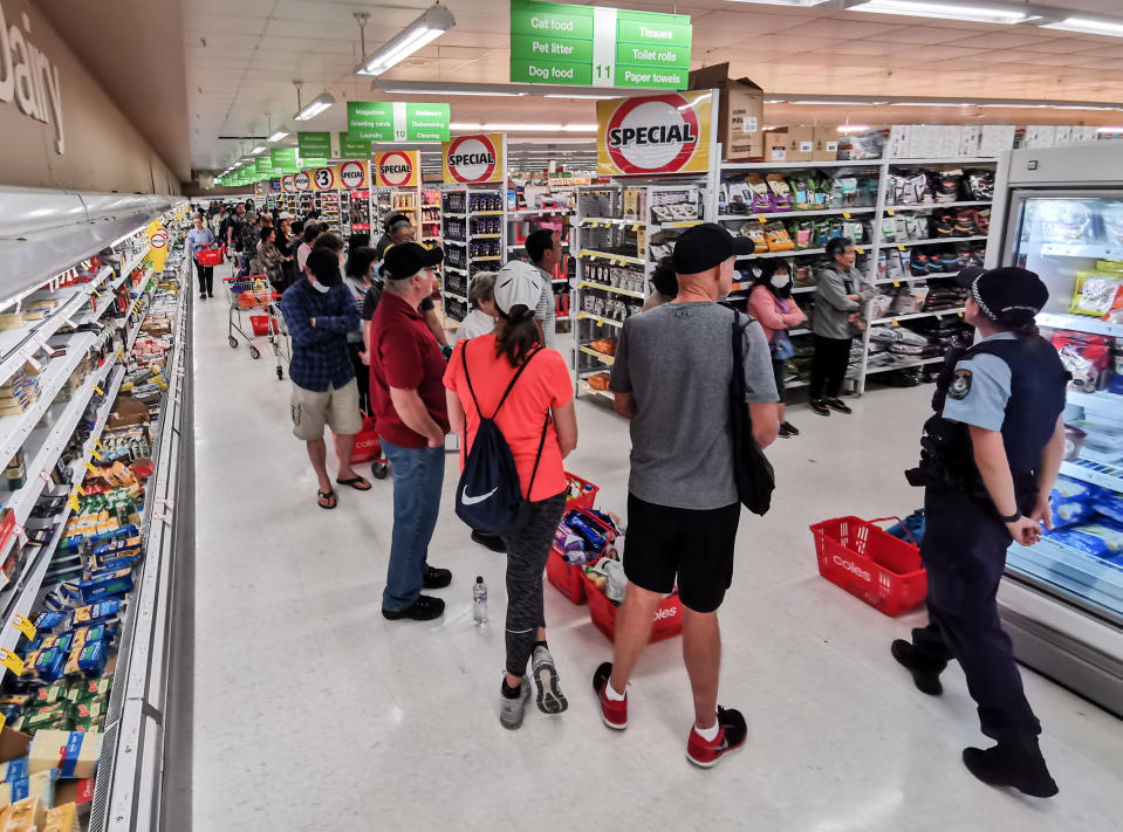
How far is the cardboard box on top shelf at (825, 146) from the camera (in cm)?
685.9
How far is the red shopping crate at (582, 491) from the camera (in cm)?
439.8
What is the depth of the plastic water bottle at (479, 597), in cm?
359.2
